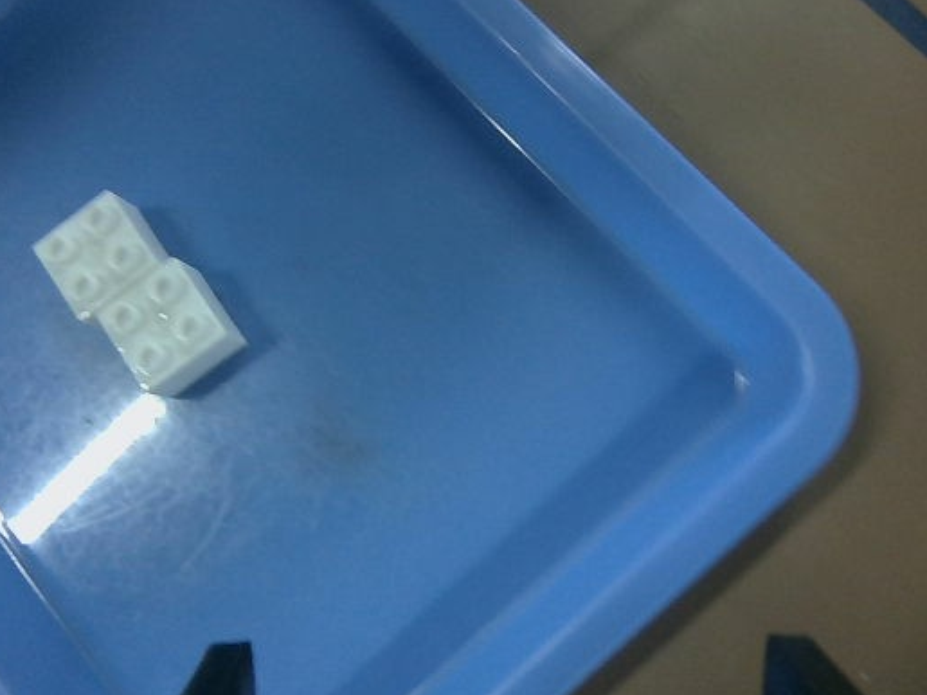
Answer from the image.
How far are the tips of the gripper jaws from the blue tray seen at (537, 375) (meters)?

0.122 meters away.

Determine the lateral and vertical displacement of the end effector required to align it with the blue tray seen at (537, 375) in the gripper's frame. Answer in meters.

Move 0.018 meters right and 0.039 meters up.

